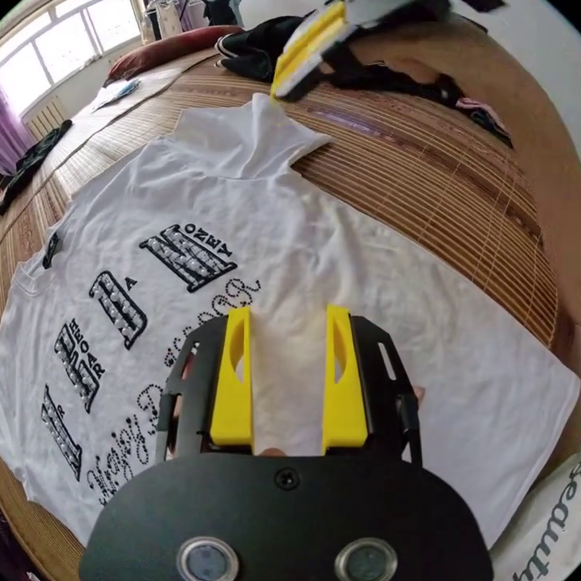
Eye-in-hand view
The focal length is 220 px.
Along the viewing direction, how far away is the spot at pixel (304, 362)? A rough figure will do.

about 7 in

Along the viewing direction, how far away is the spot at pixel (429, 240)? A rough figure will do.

about 9 in

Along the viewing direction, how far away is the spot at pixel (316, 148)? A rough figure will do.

about 11 in

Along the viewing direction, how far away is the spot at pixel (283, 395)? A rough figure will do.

about 7 in

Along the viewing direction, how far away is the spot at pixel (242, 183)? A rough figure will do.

about 10 in

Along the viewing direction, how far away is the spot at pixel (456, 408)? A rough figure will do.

about 6 in

